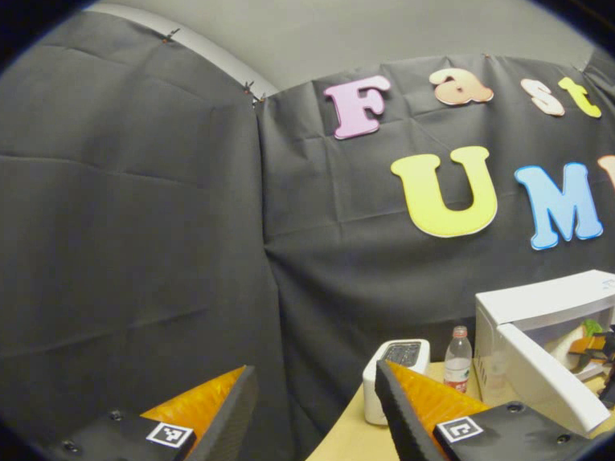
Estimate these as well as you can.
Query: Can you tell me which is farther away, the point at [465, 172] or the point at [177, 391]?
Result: The more distant is the point at [465, 172].
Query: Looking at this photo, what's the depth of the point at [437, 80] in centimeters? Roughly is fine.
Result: I'd estimate 85 cm.
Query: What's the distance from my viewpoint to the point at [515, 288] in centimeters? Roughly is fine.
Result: About 54 cm from the camera.
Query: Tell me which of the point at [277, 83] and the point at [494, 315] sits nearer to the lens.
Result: The nearer one is the point at [494, 315].
